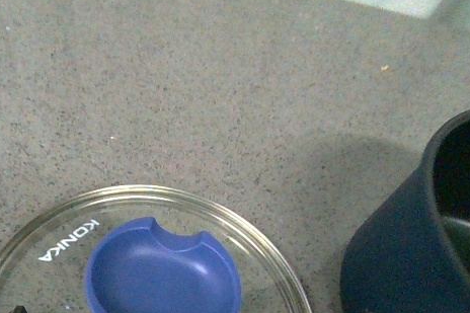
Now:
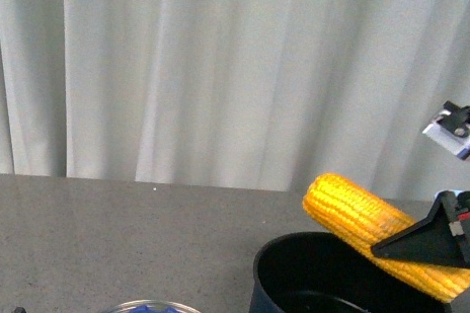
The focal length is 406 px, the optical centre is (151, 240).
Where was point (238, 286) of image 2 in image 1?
[328, 182]
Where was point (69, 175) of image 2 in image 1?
out of view
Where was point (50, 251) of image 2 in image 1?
[6, 60]
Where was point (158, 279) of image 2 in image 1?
[188, 144]
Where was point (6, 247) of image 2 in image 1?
out of view
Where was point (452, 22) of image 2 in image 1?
out of view
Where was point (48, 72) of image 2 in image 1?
out of view
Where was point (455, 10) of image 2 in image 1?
out of view
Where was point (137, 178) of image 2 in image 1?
out of view
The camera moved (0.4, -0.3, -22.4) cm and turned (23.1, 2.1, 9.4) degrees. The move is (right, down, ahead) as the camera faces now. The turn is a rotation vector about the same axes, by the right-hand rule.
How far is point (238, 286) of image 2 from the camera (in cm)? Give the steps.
In image 1: (328, 182)
Lens distortion: small
Corrected for the turn = (328, 182) rotated by (-23.1, -2.1, -9.4) degrees = (314, 320)
Disparity in x = 314 - 238 = 76 px
Pixels from centre = 314 - 151 = 163 px
Depth = (focal length · move right - pixels from centre · move ahead) / disparity = (406 · 0.4 - 163 · (-22.4)) / 76 = (162.4 - (-3651.2)) / 76 = 3813.6 / 76 = 50.2 cm
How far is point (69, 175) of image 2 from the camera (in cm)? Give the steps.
In image 1: out of view, so can't triangulate
Depth ≈ 75.9 cm
